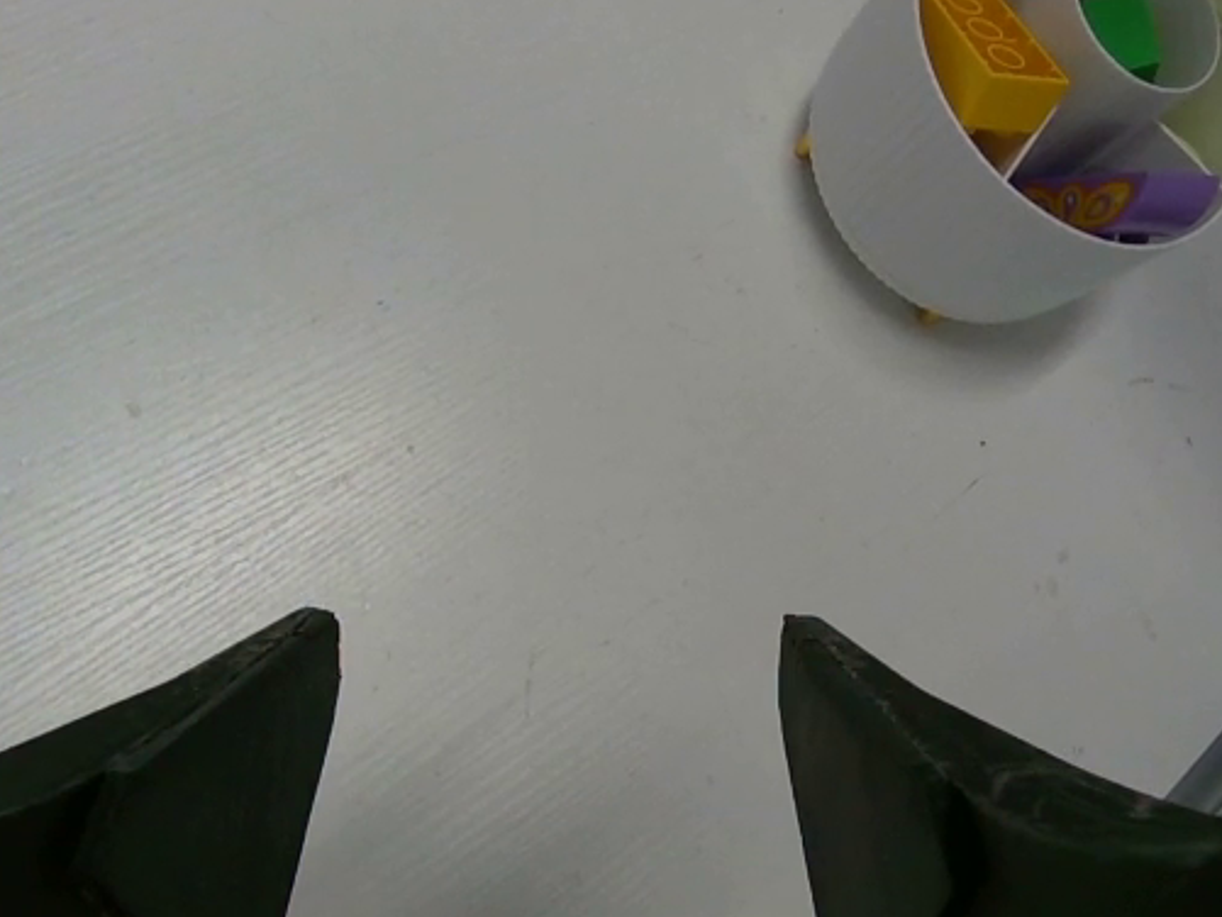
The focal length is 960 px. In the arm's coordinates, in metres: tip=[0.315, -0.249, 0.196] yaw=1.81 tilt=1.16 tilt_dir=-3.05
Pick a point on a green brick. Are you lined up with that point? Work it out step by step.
Green brick: pixel (1120, 15)
Spot straight below the gripper: (401, 705)
Offset right in the image ≈ 0.214 m
Offset up in the image ≈ 0.230 m
Image right, in the arm's axes = (cos(yaw), sin(yaw)) = (cos(1.81), sin(1.81)) = (-0.237, 0.972)
Image up, in the arm's axes = (-sin(yaw), cos(yaw)) = (-0.972, -0.237)
Move = offset right × image right + offset up × image up = 0.214 × (-0.237, 0.972) + 0.230 × (-0.972, -0.237) = (-0.274, 0.153) m
Target = tip + move = (0.315, -0.249) + (-0.274, 0.153) = (0.041, -0.096) m
Length of the move = √((-0.274)² + 0.153²) = 0.314 m
Lined up (within 0.02 m)? 0.314 ≥ 0.02, so no
